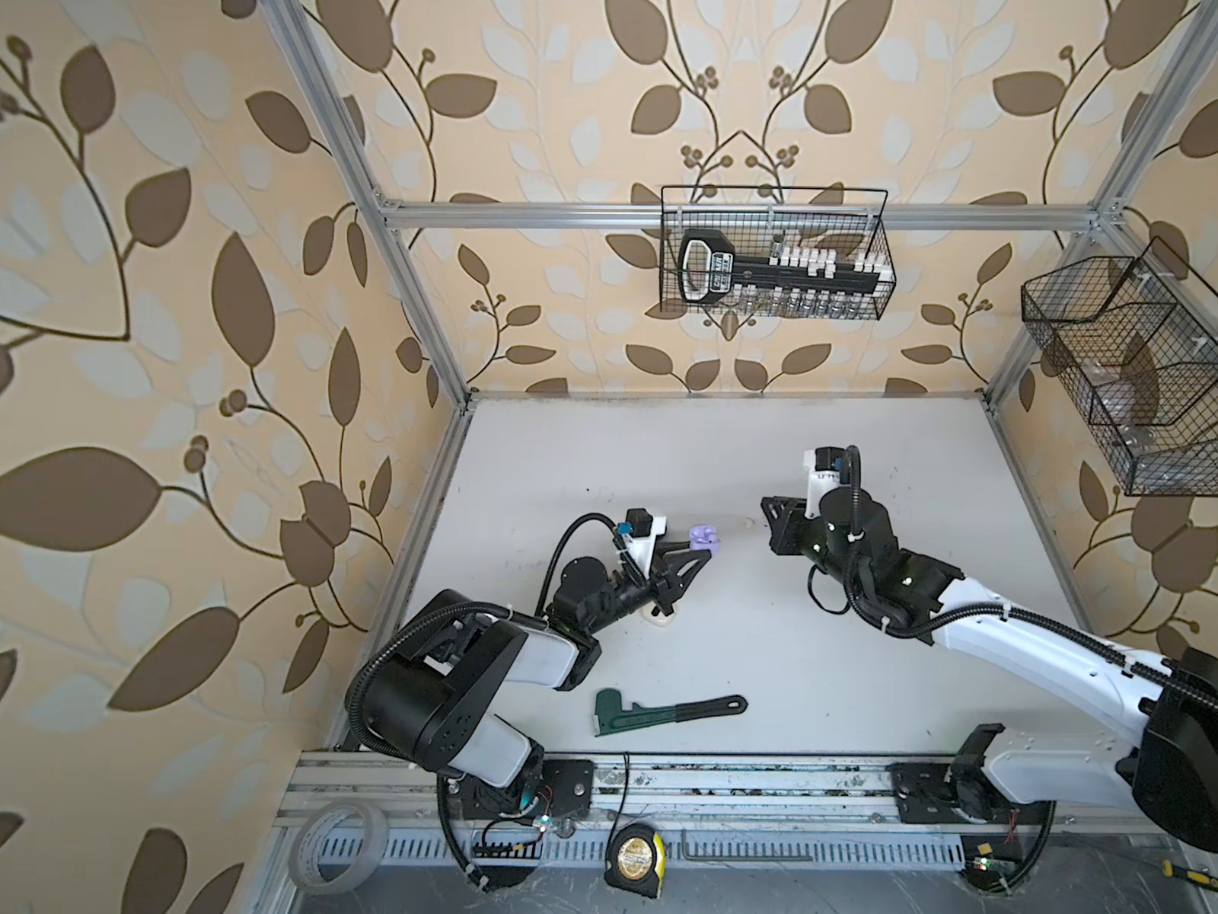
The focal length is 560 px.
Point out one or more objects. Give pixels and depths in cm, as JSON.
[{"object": "aluminium base rail", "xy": [693, 813], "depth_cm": 73.9}, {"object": "back wire basket", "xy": [770, 254], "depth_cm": 82.6}, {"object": "green pipe wrench", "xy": [608, 717], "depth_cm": 80.0}, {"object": "side wire basket", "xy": [1134, 358], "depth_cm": 82.7}]
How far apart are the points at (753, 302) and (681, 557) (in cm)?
41.2
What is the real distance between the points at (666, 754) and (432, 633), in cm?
44.0
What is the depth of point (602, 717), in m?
0.799
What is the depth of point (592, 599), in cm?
67.6
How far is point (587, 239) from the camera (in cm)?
98.2
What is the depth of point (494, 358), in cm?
119.1
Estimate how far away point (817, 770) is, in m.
0.774
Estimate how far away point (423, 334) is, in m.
1.115
